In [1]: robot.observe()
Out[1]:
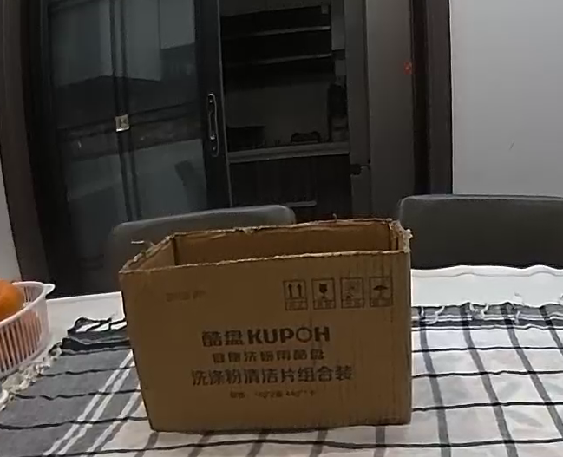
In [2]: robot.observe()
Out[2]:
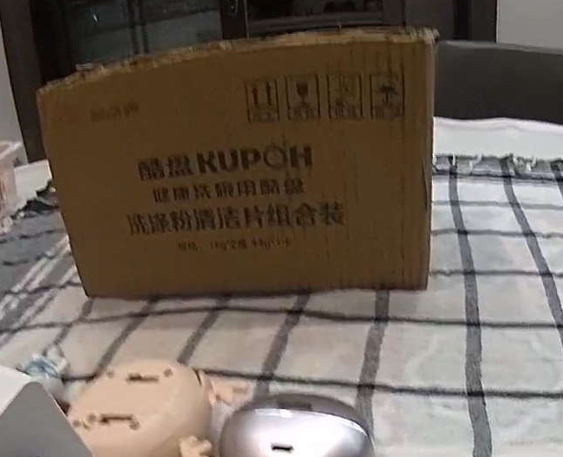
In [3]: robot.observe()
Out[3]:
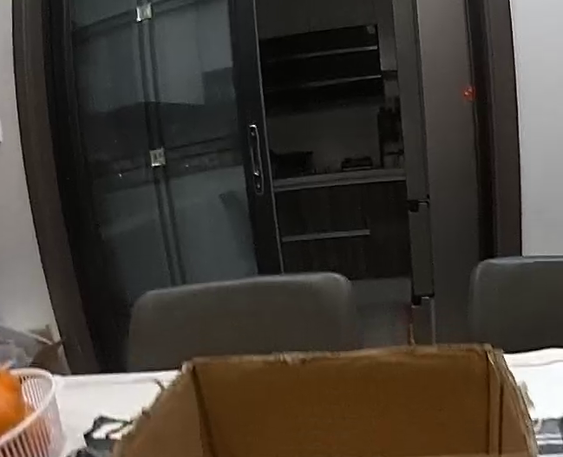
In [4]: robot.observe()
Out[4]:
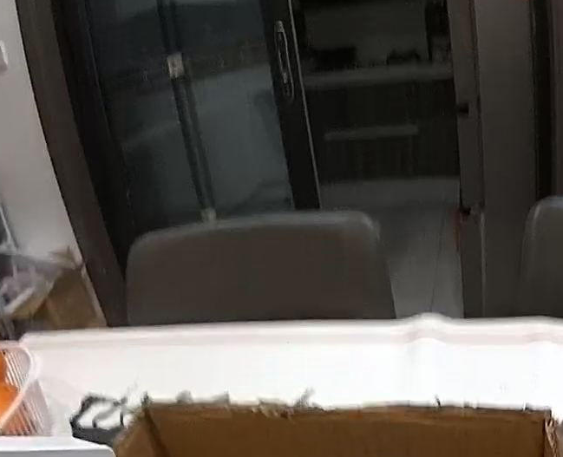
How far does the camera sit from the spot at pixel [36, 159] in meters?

1.70 meters.

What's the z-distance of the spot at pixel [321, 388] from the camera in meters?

0.51 meters.

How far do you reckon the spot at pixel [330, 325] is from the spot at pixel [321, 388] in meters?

0.12 meters.

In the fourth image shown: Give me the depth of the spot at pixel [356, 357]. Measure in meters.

0.55 meters.

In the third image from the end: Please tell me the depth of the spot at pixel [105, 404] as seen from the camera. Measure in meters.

0.21 meters.

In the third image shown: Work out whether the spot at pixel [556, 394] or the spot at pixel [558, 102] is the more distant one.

The spot at pixel [558, 102].

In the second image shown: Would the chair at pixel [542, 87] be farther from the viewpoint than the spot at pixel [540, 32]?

No.

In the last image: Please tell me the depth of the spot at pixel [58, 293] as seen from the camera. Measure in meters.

1.71 meters.

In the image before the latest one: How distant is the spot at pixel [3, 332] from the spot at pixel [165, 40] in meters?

1.12 meters.

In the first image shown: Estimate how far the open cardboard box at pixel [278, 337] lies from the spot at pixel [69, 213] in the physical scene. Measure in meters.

1.75 meters.

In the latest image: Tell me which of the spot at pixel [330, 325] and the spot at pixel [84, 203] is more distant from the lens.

The spot at pixel [84, 203].

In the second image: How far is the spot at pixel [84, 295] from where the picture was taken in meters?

0.38 meters.

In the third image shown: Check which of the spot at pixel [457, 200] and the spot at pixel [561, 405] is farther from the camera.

The spot at pixel [457, 200].

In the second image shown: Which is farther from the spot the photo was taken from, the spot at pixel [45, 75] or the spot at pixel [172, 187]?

The spot at pixel [45, 75].

